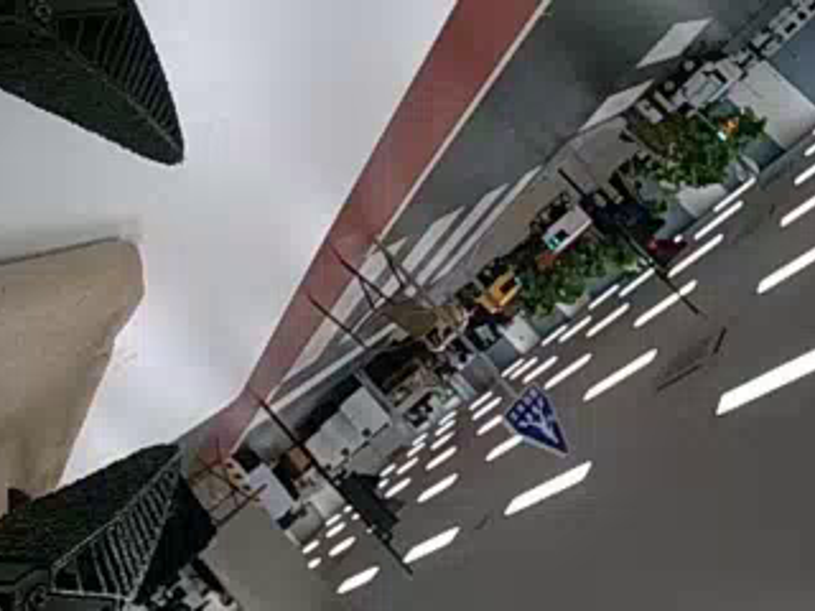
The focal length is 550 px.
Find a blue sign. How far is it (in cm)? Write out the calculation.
Location: (531, 413)
Endpoints: (517, 399), (567, 450)
Span in the image = sqrt((567 - 517)**2 + (450 - 399)**2) = 71 px
Actual span ~ 46.1 cm
Depth = focal length * actual span / span in the image = 550 * 46.1 / 71 = 357.1 cm
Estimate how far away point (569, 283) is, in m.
9.798
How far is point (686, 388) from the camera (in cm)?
504.8
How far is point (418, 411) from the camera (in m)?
9.664
